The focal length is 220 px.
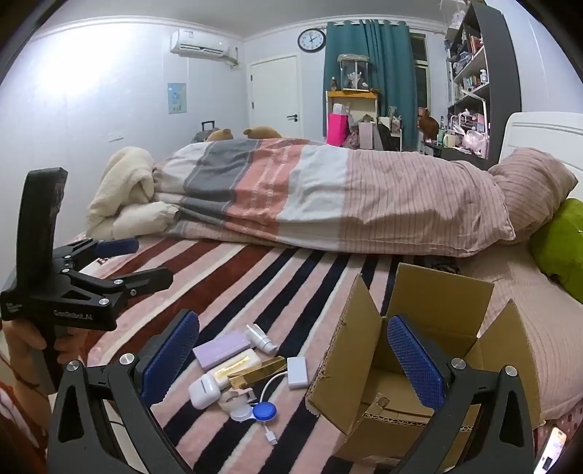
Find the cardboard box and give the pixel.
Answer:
(400, 364)

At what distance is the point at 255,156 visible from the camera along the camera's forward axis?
689 millimetres

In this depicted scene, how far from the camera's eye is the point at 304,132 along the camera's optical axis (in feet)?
9.513

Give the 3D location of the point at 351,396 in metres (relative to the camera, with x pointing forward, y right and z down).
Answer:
(0.158, 0.052, 0.127)

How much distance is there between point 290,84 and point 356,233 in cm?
312.6

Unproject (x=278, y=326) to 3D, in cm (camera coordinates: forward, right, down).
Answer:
(38.1, -2.2, 13.8)

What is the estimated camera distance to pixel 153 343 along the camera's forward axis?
0.078 meters

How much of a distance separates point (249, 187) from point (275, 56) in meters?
3.227

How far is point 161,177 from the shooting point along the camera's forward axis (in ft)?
2.324

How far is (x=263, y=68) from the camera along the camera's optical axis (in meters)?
2.588

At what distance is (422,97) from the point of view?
6.443ft

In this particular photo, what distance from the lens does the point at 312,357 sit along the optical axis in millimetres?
322

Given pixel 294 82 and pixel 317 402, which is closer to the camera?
pixel 317 402

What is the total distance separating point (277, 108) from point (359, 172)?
9.862ft

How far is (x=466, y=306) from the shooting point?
19.8 cm

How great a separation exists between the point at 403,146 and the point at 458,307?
2737mm

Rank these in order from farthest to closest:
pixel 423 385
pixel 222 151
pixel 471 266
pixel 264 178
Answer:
pixel 222 151
pixel 264 178
pixel 471 266
pixel 423 385

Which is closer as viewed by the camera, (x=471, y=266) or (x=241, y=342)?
(x=241, y=342)
